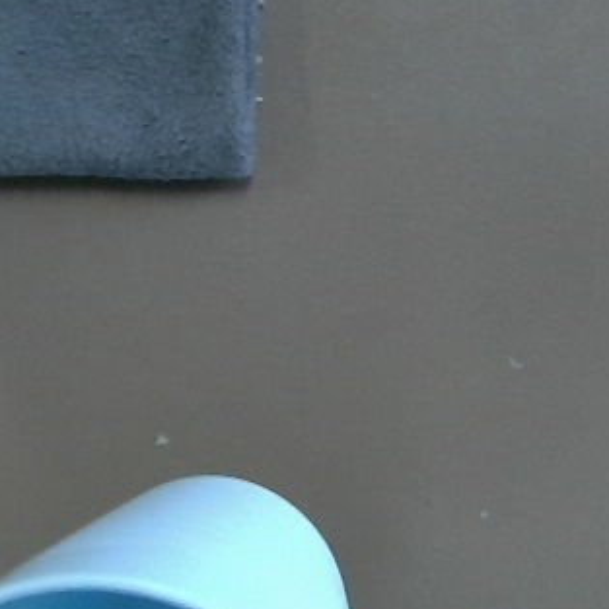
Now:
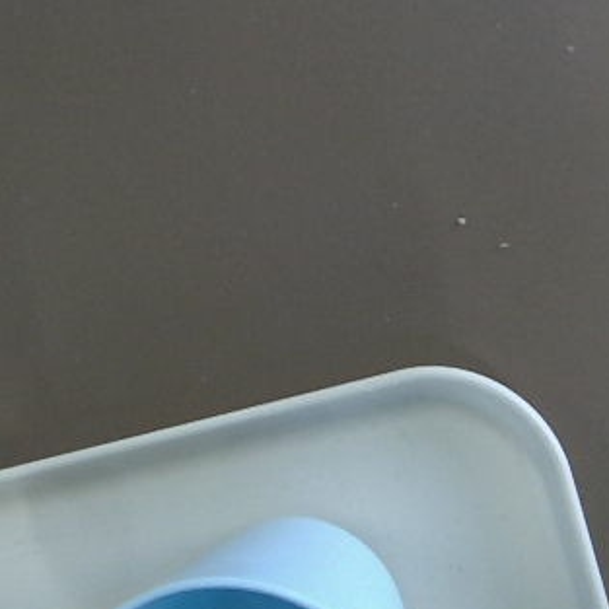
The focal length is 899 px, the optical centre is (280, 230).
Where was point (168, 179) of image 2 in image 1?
out of view
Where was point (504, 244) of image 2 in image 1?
out of view
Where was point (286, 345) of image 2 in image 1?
out of view
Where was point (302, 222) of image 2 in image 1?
out of view
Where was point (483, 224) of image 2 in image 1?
out of view
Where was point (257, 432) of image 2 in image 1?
out of view
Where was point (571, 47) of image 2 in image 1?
out of view
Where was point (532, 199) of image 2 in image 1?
out of view
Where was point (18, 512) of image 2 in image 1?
out of view
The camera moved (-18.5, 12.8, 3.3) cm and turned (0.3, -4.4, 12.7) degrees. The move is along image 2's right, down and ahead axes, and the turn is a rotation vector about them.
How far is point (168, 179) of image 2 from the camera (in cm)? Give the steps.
In image 1: out of view, so can't triangulate
Depth by eye ≈ 26.1 cm
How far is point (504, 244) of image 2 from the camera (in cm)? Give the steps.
In image 1: out of view, so can't triangulate
Depth by eye ≈ 24.4 cm
